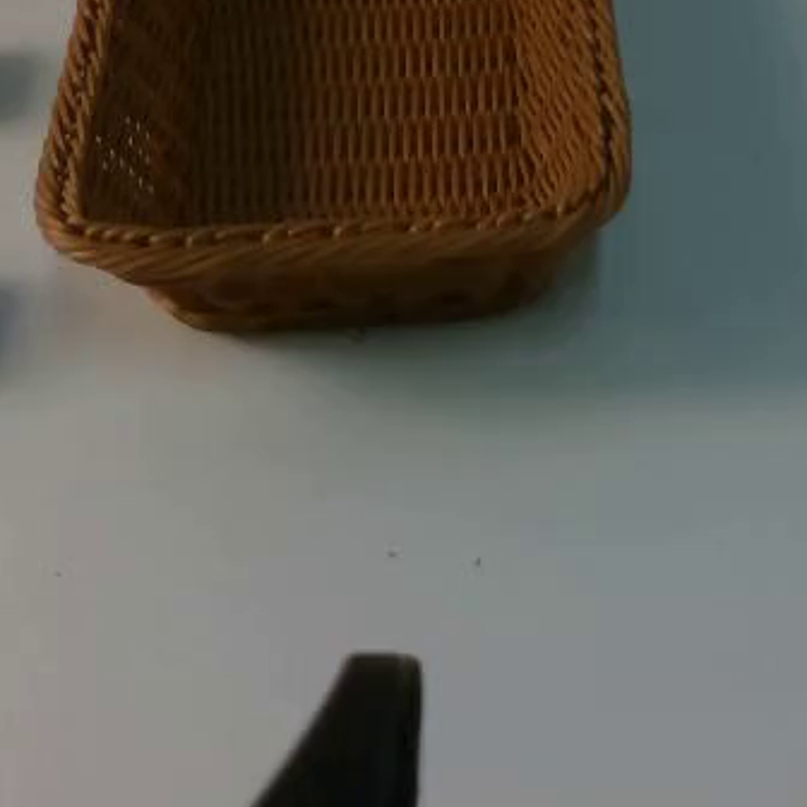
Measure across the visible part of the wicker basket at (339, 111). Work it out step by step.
Physical size: about 19.5 cm
Opposite edges: (66, 64), (613, 32)
Apparent size = sqrt((613 - 66)^2 + (64 - 32)^2) = 548 px
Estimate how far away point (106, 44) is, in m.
0.533
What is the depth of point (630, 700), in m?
0.424
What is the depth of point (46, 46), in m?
0.643
